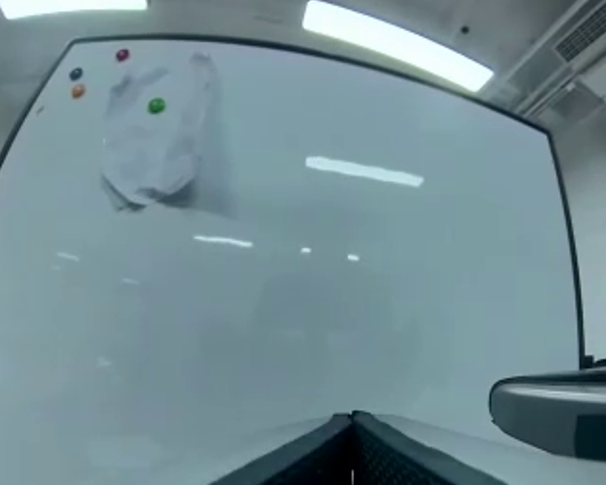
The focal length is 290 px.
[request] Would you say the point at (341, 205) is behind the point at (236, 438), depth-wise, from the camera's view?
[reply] Yes
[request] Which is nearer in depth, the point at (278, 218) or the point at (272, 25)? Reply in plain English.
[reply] Between the point at (272, 25) and the point at (278, 218), the nearer to the camera turns out to be the point at (278, 218).
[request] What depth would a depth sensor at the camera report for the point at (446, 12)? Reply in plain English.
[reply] The point at (446, 12) appears at a camera distance of 1.671 metres.
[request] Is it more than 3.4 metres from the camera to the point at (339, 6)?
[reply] No
